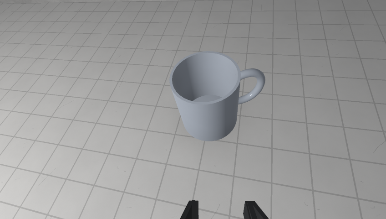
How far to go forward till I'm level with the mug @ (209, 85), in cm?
21.9
